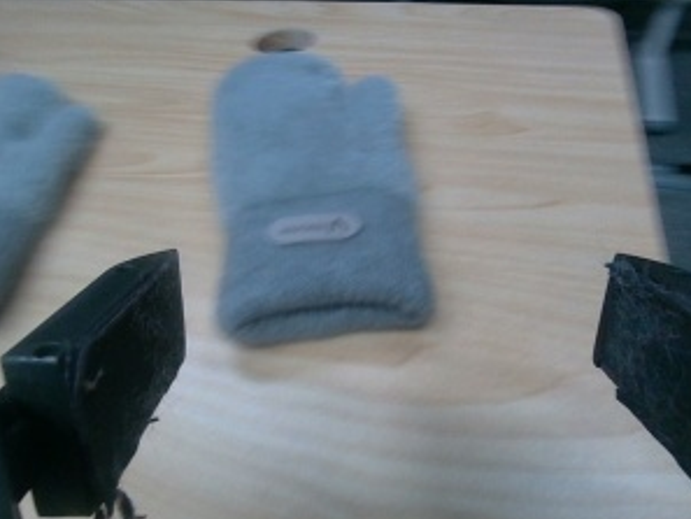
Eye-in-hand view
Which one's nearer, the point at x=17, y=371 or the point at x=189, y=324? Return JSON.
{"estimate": "point at x=17, y=371"}
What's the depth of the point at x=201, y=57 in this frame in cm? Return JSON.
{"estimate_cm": 39.8}
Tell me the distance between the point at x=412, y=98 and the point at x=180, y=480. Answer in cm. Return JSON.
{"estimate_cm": 26.0}
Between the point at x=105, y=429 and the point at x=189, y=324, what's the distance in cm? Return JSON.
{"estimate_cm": 15.1}
